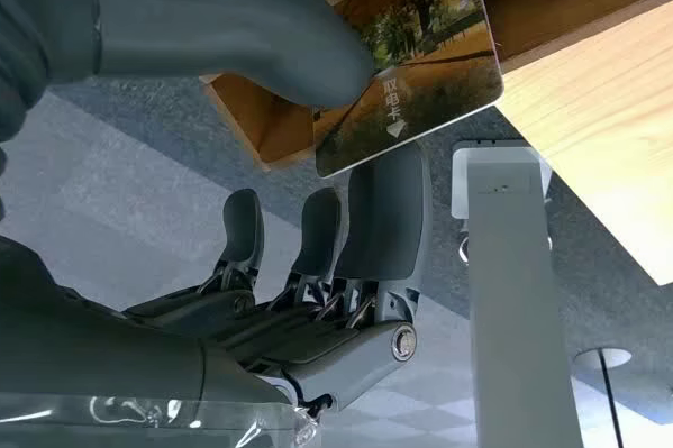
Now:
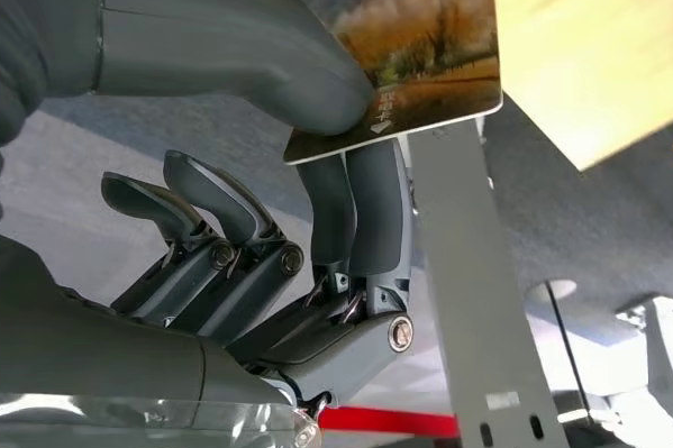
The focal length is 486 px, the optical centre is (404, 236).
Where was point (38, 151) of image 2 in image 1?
[111, 166]
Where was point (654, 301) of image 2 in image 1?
out of view
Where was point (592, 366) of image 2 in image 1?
[640, 442]
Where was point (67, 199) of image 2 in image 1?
[132, 212]
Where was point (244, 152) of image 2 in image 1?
[302, 186]
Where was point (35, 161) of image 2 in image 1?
[107, 175]
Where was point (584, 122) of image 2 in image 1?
[671, 239]
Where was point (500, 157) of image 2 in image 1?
[562, 219]
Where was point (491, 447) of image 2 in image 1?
out of view
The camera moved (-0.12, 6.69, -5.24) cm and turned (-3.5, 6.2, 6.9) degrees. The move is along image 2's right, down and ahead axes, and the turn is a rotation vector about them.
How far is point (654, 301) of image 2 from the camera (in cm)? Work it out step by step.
Same point in image 1: out of view, so can't triangulate
Depth by eye: about 312.7 cm
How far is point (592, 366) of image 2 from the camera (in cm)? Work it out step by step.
Same point in image 1: (640, 442)
Lens distortion: small
Without the rotation = (640, 442) rotated by (3.5, -6.2, -6.9) degrees = (593, 375)
Parallax in y = 375 - 366 = 9 px, too small to triangulate
Depth by eye: about 432.6 cm
